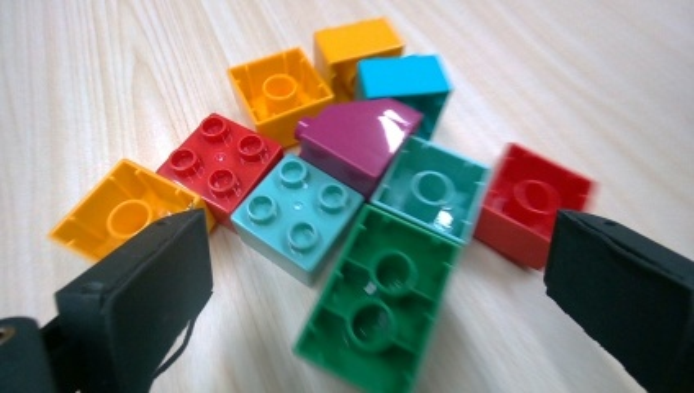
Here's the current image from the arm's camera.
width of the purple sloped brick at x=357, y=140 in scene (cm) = 3.0
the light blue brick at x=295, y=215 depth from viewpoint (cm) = 11.5
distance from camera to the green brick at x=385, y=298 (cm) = 10.4
